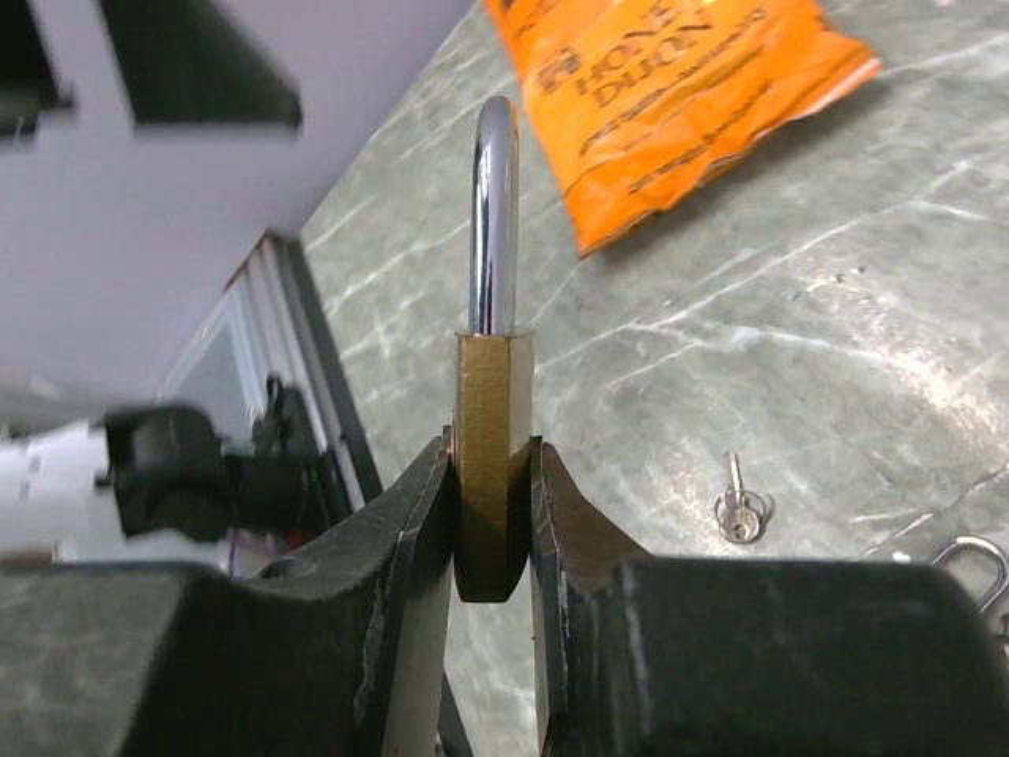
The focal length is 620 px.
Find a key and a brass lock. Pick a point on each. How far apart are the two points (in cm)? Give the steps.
Key: at (741, 511), depth ≈ 29.2 cm
Brass lock: at (492, 425), depth ≈ 11.3 cm
Gap across the image ≈ 12.4 cm
Depth gap = 29.2 − 11.3 = 17.9 cm
Distance = √(gap across the image² + depth gap²) = √(12.4² + 17.9²) = 21.8 cm
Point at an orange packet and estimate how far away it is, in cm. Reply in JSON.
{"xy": [650, 95], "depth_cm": 35.4}
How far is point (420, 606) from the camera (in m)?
0.079
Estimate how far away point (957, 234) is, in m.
0.262
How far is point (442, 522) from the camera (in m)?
0.095
